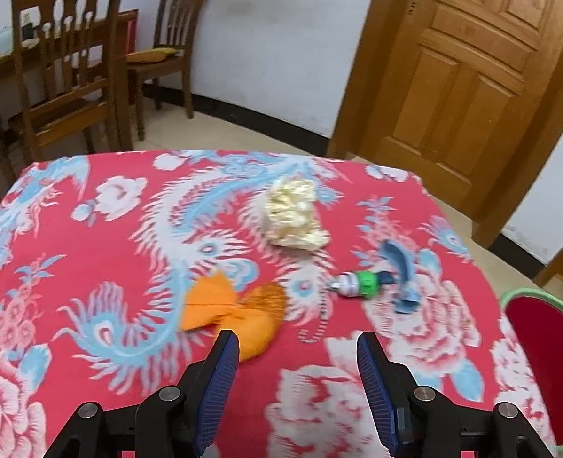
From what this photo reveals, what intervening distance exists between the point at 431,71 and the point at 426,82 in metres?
0.067

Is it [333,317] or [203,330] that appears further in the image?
[333,317]

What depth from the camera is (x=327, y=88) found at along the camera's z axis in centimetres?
131.3

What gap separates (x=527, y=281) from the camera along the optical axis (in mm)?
1103

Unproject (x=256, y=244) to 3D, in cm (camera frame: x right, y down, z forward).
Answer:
(-2.1, 1.3, 24.6)

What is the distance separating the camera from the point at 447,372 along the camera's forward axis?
175 millimetres

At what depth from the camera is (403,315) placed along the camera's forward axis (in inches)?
8.30

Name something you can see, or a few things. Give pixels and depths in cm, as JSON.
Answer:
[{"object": "flattened blue tube", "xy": [402, 264], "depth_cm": 24.1}, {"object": "orange wrapper", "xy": [234, 305], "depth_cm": 18.1}, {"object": "worktop", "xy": [71, 280], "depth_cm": 18.6}, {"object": "crumpled cream tissue", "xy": [293, 213], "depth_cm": 21.7}]

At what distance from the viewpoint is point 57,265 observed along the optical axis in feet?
0.632

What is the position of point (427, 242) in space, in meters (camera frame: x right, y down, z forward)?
(0.158, 0.012, 0.287)

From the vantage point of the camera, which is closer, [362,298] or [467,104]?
[362,298]

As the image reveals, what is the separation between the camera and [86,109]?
800 millimetres

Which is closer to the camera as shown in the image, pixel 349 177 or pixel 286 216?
pixel 286 216

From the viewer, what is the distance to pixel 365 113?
1380 millimetres

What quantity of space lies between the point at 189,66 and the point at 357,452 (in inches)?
72.59

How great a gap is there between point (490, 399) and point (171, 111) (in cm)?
210.5

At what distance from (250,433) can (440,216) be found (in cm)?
32.8

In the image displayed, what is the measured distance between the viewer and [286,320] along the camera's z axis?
0.195 metres
